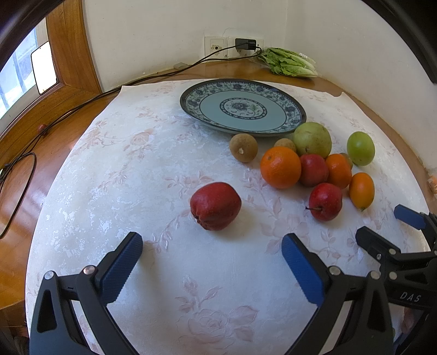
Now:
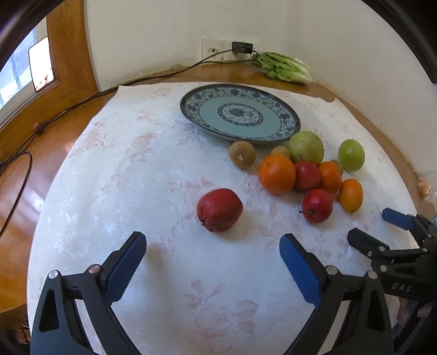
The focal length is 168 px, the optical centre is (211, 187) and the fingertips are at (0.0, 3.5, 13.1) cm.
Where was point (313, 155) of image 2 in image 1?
[319, 147]
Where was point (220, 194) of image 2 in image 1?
[215, 188]
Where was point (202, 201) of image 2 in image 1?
[195, 196]
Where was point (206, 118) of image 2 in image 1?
[207, 113]
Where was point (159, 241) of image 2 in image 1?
[153, 240]
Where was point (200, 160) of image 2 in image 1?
[199, 155]
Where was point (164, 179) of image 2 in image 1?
[161, 175]
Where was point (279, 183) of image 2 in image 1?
[283, 176]
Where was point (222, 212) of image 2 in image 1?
[217, 207]
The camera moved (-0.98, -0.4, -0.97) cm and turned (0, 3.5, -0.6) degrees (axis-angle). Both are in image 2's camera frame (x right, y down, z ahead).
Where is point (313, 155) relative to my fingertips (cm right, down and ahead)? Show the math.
Same point in image 1: (319, 147)
Lens distortion: too large to triangulate
Estimated depth ~ 14.7 cm
Right of the camera ~ 10.5 cm
Down from the camera ~ -3.3 cm
Offset = (right, down, depth) - fingertips = (10.5, -3.3, 14.7) - (0.0, 3.5, 13.1) = (10.5, -6.8, 1.6) cm
Between the fingers? no
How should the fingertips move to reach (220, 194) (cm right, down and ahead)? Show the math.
Same point in image 1: (215, 188)
Lens distortion: small
Without the rotation = (215, 188) rotated by (0, -3.5, 0.6) degrees = (205, 188)
Parallax in x = 205 - 220 = -15 px
Pixels from centre = 205 - 211 = -6 px
Depth = (focal length * move right - pixels from centre * move ahead) / parallax = (168 * (-0.98) - (-6) * (-0.97)) / (-15) = (-164.64 - 5.82) / (-15) = -170.46 / (-15) = 11.4 cm
Right of the camera = (x - centre x) * depth / focal length = (220 - 211) * 11.4 / 168 = 0.6 cm
Down from the camera = (y - centre y) * depth / focal length = (194 - 187) * 11.4 / 168 = 0.5 cm
Offset = (right, down, depth) - fingertips = (0.6, 0.5, 11.4) - (0.0, 3.5, 13.1) = (0.6, -3.0, -1.7) cm
Between the fingers? no
